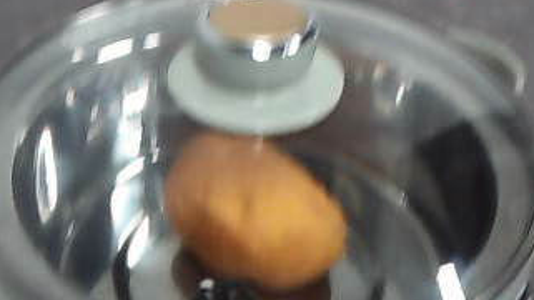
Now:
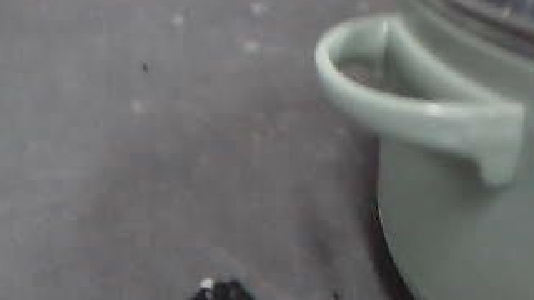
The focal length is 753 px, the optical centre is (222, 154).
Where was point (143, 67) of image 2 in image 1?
out of view
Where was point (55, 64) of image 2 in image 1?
out of view
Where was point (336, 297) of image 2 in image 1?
out of view
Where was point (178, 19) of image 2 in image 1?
out of view
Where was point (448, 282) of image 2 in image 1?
out of view
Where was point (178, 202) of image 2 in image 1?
out of view
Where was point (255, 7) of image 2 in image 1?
out of view
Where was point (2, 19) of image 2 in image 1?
out of view
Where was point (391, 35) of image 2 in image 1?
out of view
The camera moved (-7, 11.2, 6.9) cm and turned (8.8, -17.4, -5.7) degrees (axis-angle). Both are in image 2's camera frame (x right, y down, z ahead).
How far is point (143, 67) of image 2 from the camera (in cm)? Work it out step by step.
Same point in image 1: out of view, so can't triangulate
Depth by eye ≈ 52.1 cm
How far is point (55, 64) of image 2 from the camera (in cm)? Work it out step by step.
Same point in image 1: out of view, so can't triangulate
Depth by eye ≈ 53.8 cm
